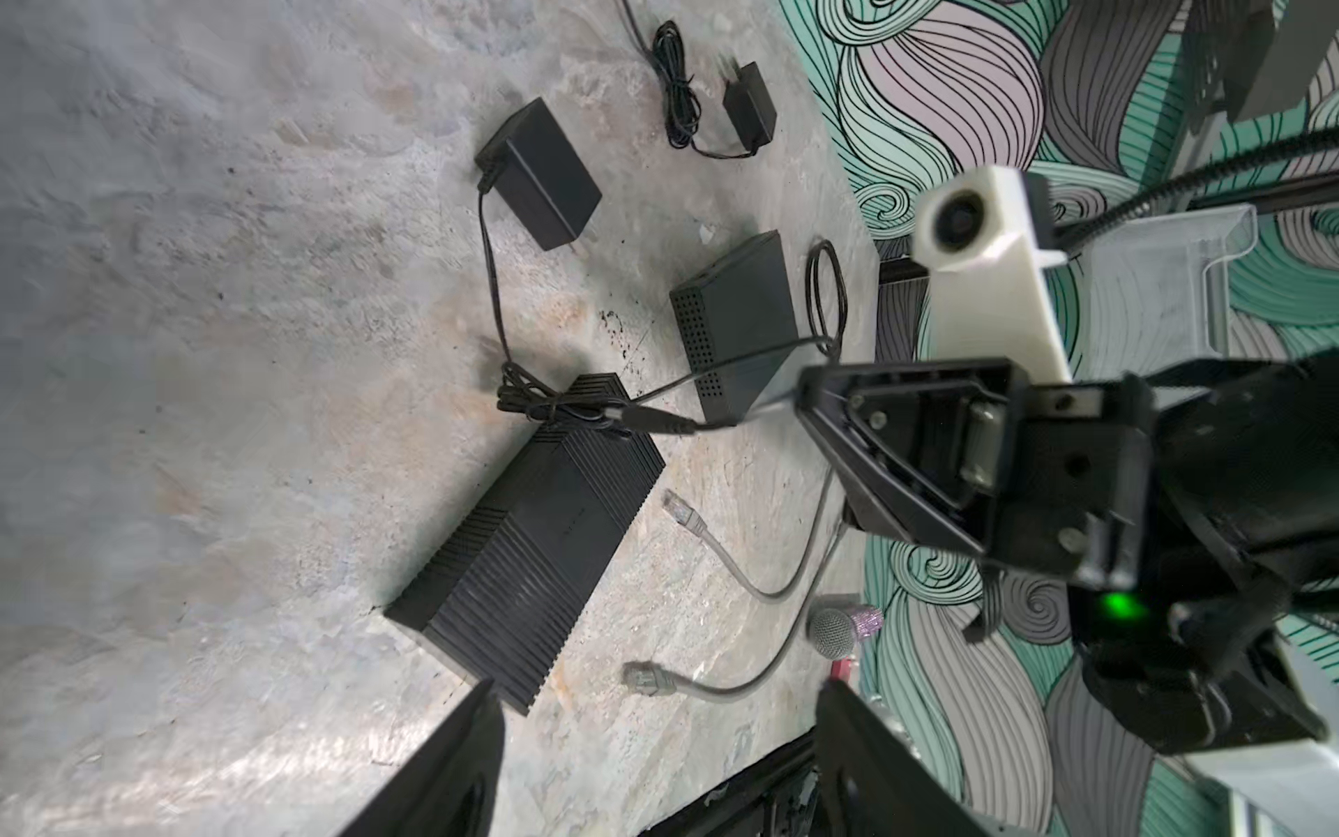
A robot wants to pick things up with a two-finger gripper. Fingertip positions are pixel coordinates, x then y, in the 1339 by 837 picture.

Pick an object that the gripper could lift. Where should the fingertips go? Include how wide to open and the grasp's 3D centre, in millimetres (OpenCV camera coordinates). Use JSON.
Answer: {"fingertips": [[646, 635], [649, 725]], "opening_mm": 55, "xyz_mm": [-7, 151, 302]}

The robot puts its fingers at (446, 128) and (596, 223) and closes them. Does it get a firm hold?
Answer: Yes

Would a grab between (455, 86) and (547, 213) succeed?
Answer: No

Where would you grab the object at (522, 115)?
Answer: [[483, 91], [566, 268]]

